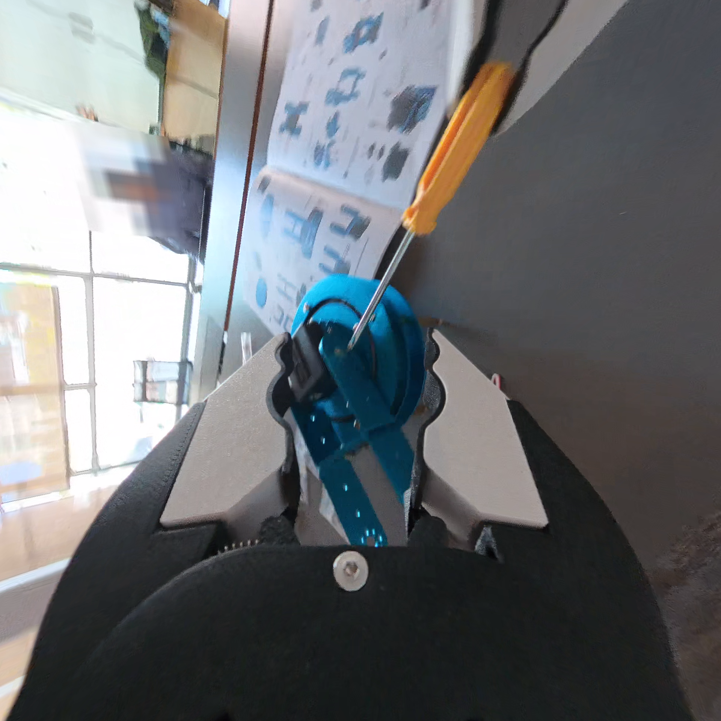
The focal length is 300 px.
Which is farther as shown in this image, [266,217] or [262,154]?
[262,154]

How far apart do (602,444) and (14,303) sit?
397.5cm

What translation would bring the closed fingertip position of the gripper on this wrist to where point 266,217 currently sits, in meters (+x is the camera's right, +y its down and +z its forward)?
(-0.125, -0.176, 0.251)

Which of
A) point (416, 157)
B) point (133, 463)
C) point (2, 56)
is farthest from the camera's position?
point (133, 463)

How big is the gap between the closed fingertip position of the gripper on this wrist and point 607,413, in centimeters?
14.0

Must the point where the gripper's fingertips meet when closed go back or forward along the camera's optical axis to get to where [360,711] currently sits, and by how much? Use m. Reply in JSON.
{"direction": "back", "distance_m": 0.115}

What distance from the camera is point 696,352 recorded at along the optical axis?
0.14 meters

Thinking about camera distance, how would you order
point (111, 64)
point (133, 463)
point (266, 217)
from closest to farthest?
point (266, 217), point (111, 64), point (133, 463)

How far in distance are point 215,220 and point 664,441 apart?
2.280 feet

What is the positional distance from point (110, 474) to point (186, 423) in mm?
5038

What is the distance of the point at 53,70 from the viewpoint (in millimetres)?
2388

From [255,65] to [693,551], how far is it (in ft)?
2.21

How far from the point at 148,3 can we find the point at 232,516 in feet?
13.87

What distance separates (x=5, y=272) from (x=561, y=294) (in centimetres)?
386.8

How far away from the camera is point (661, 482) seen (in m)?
0.15

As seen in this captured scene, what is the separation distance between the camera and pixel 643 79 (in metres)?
0.15

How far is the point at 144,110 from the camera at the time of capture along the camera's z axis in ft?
9.35

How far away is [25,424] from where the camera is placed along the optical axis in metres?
3.02

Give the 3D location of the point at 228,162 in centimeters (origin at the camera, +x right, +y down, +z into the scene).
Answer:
(-23.3, -34.7, 53.1)

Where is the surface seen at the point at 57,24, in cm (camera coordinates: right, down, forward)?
(-231.5, -256.5, 231.2)

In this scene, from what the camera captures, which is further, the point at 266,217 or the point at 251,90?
the point at 251,90

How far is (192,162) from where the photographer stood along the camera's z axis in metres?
1.81

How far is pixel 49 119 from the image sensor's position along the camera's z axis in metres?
2.27

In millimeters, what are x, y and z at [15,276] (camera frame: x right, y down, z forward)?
(-2878, -704, 2527)

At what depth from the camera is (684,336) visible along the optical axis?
14.0 centimetres

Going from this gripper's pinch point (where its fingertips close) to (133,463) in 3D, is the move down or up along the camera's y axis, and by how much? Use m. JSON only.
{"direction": "down", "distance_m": 1.360}

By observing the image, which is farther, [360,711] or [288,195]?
[288,195]
